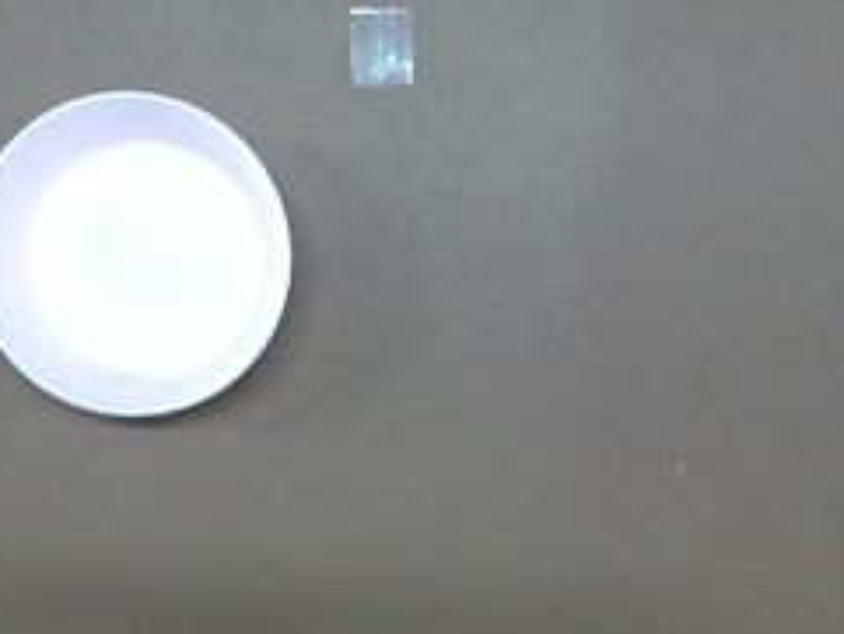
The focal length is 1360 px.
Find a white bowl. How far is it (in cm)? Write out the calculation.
Pixel: (127, 222)
Endpoints: (129, 92), (129, 415)
Apparent size = 415 − 92 = 323 px
Actual size ≈ 12.5 cm
Distance from the camera = focal length × actual size ÷ apparent size = 1360 × 12.5 ÷ 323 = 52.6 cm
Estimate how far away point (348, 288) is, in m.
0.545
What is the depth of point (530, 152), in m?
0.539
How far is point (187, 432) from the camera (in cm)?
55.1
